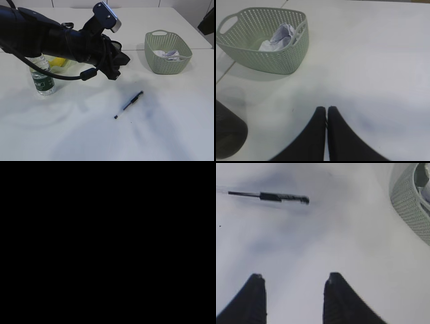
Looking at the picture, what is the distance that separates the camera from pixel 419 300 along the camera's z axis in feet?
1.537

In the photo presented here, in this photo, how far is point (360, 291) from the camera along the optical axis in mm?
450

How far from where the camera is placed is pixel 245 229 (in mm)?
421

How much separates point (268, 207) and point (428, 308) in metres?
0.277

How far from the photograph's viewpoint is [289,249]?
432mm

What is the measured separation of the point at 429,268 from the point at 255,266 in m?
0.260

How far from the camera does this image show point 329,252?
1.463 ft

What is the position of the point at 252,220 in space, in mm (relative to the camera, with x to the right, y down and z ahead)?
(-100, -33, 425)

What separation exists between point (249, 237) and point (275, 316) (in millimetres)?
114

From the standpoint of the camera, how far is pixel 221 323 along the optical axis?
0.082m

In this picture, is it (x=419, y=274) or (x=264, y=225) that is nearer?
(x=264, y=225)

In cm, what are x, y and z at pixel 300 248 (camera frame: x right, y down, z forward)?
(-3.2, 0.7, 43.7)

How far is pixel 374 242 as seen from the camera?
1.524ft

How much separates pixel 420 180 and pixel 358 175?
8.9cm

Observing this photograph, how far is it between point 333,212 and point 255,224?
0.118 m

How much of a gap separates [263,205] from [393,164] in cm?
22.0

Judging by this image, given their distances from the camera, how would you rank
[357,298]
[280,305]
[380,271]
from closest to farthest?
[357,298], [280,305], [380,271]

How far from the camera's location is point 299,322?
42.4 centimetres

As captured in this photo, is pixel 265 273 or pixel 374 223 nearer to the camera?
pixel 265 273

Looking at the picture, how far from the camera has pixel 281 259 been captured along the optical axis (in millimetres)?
428

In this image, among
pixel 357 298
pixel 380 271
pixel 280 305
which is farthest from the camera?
pixel 380 271

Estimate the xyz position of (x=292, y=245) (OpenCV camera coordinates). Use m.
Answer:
(-0.043, 0.004, 0.434)

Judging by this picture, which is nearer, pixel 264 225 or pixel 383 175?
pixel 264 225
